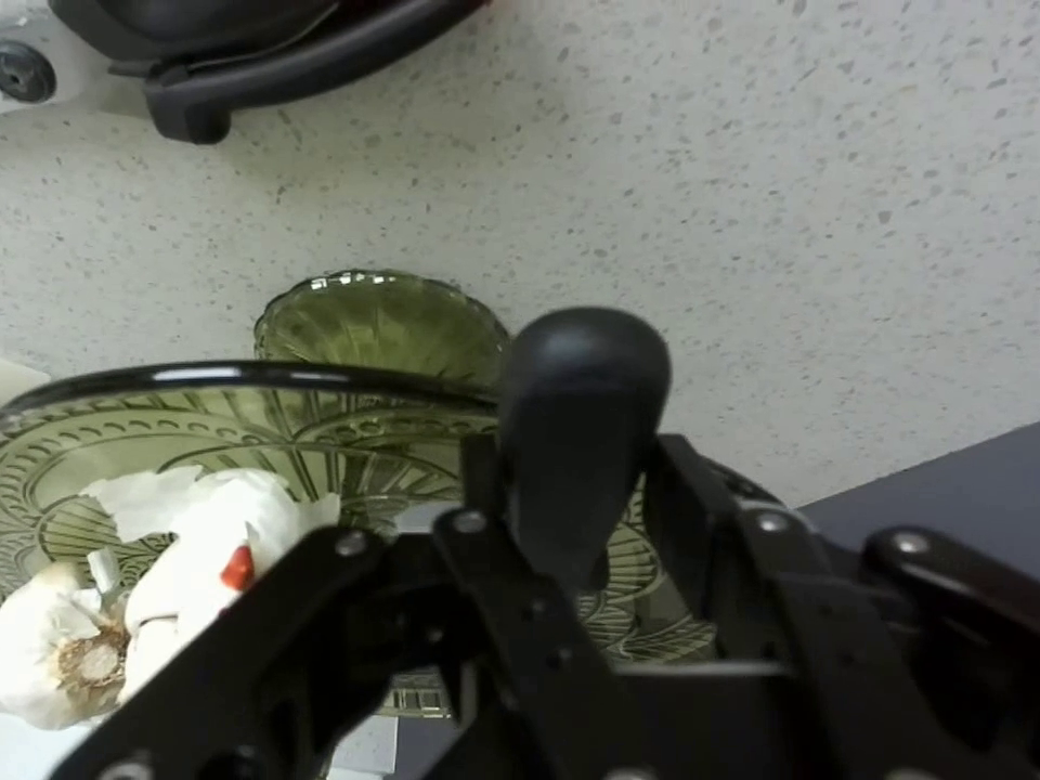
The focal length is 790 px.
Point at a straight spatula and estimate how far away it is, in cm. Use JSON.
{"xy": [586, 375], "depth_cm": 13.3}
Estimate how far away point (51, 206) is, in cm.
29.1
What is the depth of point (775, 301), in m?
0.314
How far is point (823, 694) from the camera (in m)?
0.080
